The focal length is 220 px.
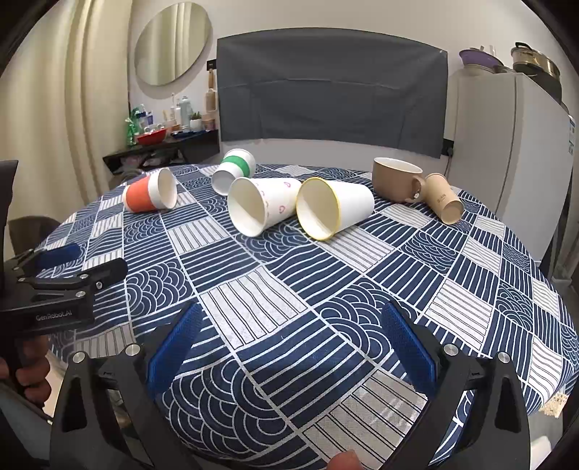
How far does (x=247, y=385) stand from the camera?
125mm

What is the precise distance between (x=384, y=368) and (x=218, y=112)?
4.110 feet

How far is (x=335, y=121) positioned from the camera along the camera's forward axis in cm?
93.3

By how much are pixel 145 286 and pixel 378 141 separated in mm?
1085

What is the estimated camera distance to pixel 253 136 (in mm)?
1052

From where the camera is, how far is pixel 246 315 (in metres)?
0.178

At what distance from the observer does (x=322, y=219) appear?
0.907 ft

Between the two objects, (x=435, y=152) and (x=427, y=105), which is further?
(x=435, y=152)

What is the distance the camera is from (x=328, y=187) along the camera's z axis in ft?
0.788

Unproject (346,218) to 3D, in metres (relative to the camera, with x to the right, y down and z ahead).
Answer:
(0.069, -0.026, 0.252)

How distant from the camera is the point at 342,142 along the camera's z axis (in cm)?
98.2

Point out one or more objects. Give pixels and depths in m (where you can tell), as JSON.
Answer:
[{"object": "orange-banded cup", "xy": [150, 194], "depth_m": 0.314}, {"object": "brown paper cup", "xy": [444, 203], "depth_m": 0.303}, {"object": "yellow-rimmed cup", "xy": [332, 209], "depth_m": 0.255}, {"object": "blue-and-white patterned tablecloth", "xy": [362, 289], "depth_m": 0.204}, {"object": "white fridge", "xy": [507, 144]}, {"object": "green-banded cup", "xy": [233, 170], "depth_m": 0.375}]

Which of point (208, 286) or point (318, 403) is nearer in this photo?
point (318, 403)

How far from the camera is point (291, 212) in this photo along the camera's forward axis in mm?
298

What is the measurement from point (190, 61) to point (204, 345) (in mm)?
1357

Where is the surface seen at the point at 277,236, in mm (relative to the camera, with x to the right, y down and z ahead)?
(-14, -5, 283)

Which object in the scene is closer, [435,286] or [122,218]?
[435,286]

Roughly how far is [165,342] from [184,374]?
8.3 centimetres
